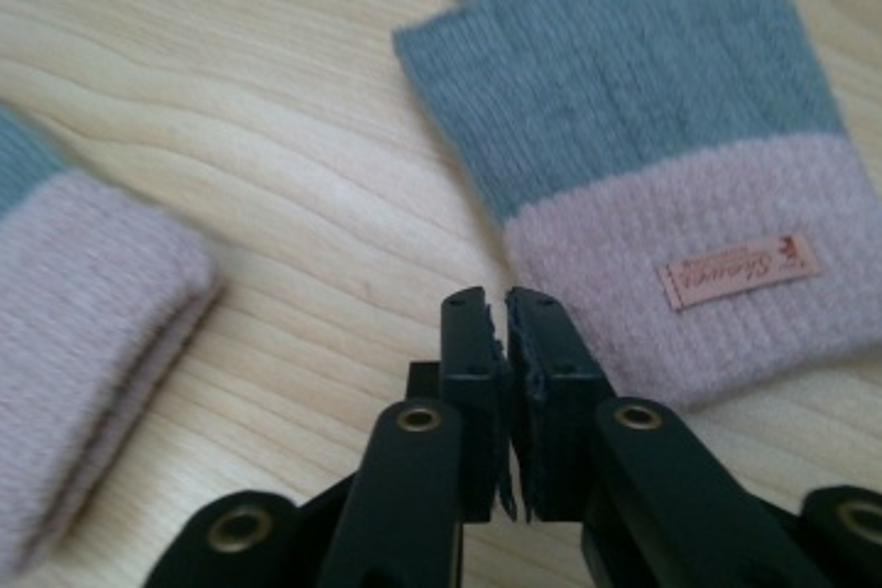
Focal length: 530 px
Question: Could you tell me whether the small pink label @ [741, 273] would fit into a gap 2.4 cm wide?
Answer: Yep

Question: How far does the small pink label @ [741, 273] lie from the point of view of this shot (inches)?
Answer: Close to 4.6 in.

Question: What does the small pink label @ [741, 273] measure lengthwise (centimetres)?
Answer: My estimate is 3.5 cm.

